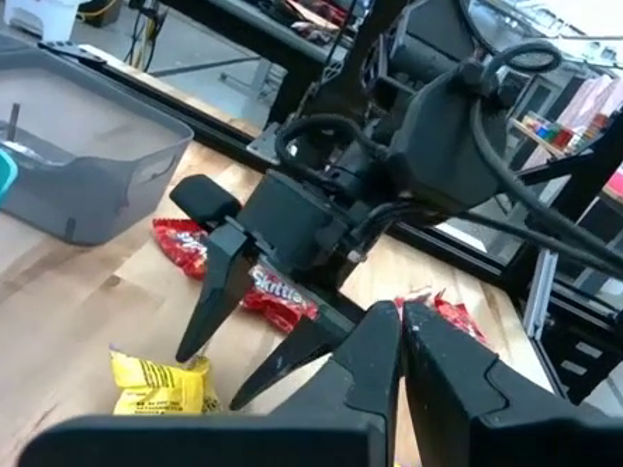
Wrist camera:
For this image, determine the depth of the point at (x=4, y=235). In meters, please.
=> Somewhere near 0.345 meters.
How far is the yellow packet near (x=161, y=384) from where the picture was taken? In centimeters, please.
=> 25.9 centimeters.
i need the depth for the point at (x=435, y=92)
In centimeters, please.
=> Somewhere near 22.2 centimeters.
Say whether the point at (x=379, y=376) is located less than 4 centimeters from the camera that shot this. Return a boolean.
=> false
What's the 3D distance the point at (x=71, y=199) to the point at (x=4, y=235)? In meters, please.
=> Just about 0.051 meters.
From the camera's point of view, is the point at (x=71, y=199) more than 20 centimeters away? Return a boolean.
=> true
